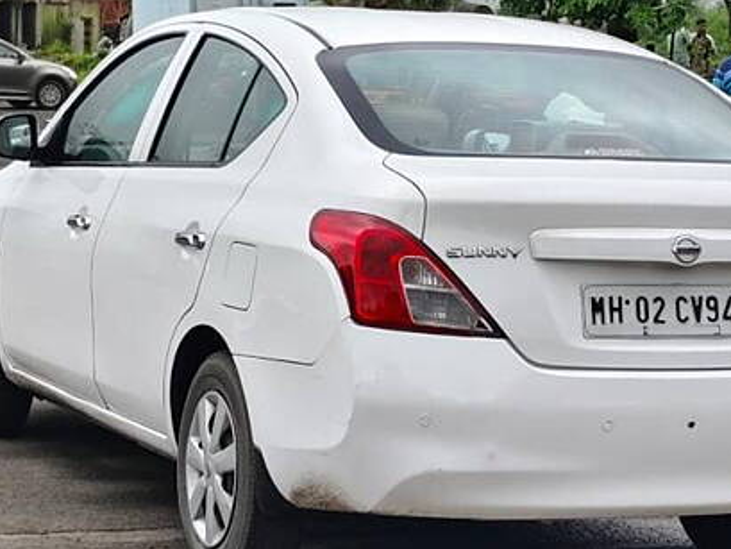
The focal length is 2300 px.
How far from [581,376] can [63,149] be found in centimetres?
288

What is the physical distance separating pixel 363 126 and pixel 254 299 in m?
0.56

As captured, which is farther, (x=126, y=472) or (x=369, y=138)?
(x=126, y=472)

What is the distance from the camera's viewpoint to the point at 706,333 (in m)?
5.75

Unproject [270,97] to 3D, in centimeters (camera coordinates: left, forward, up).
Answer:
(27, 655, 50)

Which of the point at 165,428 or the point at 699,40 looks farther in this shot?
the point at 699,40

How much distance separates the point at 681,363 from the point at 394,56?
142cm

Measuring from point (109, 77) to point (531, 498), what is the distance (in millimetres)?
2956

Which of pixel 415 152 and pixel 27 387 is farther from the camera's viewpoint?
pixel 27 387

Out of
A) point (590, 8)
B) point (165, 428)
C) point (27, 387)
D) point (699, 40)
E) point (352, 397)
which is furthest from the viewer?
point (590, 8)

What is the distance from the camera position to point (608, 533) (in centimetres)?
724

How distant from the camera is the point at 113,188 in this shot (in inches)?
283

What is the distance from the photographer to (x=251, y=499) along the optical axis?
598 cm

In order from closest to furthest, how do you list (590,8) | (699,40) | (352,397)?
(352,397)
(699,40)
(590,8)

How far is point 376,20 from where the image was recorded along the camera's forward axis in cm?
701

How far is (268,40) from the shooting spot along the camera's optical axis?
6.78 meters

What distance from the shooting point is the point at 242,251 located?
20.1 ft

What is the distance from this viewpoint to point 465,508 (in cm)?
559

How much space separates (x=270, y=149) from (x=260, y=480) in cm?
96

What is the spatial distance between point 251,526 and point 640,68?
1.93m

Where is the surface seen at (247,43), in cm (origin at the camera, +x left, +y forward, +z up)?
(35, 685, 69)

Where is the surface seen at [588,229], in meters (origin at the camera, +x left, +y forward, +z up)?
(-0.55, 5.68, 0.11)

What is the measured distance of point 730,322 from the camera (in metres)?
5.78
